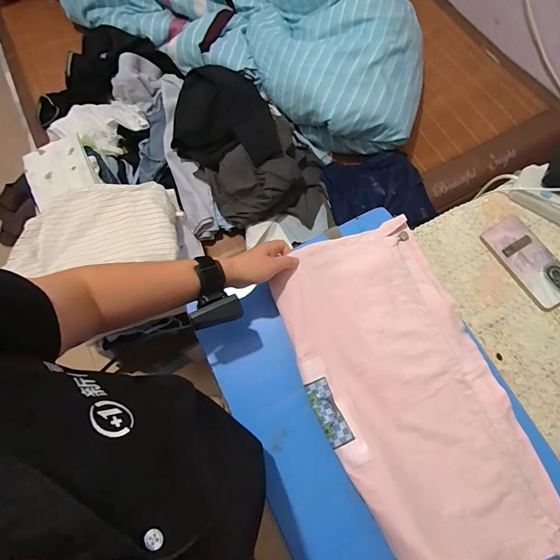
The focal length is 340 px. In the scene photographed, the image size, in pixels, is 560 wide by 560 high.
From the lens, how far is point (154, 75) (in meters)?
1.099

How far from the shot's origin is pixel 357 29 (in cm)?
94.9

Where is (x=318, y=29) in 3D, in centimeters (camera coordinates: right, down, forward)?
(11.3, -73.1, 100.2)

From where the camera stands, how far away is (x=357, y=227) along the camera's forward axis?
2.031 feet

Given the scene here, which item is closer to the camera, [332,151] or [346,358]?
[346,358]

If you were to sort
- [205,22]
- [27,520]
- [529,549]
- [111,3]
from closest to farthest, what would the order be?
[27,520] → [529,549] → [205,22] → [111,3]

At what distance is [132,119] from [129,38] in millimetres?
241

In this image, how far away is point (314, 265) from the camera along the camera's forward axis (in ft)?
1.830

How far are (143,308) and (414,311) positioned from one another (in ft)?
1.343

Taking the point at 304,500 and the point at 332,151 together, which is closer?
the point at 304,500

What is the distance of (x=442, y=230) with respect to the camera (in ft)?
2.091

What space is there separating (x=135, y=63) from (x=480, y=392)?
1256mm

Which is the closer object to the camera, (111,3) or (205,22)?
(205,22)

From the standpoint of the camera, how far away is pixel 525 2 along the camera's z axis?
1129 mm

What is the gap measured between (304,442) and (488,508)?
266mm

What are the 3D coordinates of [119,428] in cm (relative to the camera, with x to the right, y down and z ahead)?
(-9.5, 8.8, 20.4)

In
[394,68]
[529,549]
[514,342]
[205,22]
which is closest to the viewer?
[529,549]

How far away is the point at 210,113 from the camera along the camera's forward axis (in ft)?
3.262

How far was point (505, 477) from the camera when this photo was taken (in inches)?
18.84

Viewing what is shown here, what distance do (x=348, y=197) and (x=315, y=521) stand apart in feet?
2.547

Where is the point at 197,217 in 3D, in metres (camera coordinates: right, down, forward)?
(-0.229, -0.174, 0.952)

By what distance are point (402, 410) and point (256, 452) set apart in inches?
8.85

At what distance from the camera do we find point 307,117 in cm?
98.0
